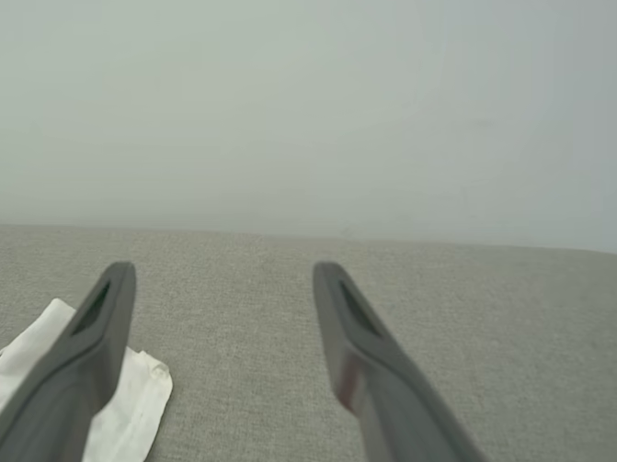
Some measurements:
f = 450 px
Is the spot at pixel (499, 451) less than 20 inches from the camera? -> yes
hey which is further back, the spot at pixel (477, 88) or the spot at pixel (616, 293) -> the spot at pixel (477, 88)
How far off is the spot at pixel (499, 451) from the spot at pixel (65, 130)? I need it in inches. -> approximately 23.5 inches
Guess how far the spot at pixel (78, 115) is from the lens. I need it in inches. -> approximately 22.2 inches
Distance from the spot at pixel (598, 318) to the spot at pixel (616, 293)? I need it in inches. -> approximately 1.9 inches
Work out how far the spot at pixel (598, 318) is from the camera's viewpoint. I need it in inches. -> approximately 15.0 inches
